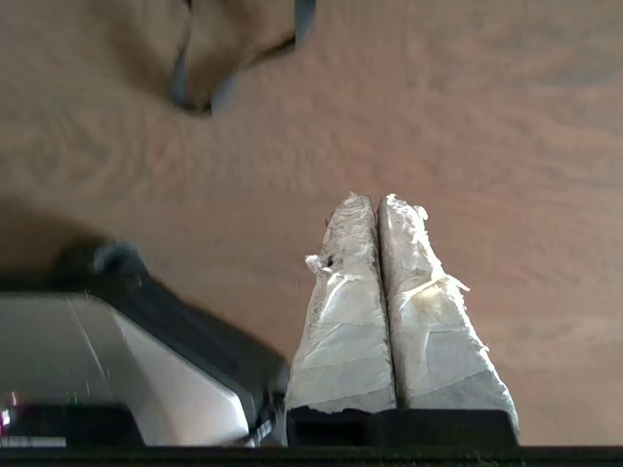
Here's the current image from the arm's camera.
The spot at pixel (358, 159) lies at roughly 55.0 cm from the camera.
From the viewpoint of this photo, the spot at pixel (573, 222) is 52.9 cm away.
In camera coordinates, the spot at pixel (1, 61) has a depth of 58.3 cm.
The spot at pixel (111, 122) and the spot at pixel (358, 159) are 33.7 cm apart.
The direct distance between the spot at pixel (335, 192) and the spot at pixel (294, 219) works out to 6.7 cm.
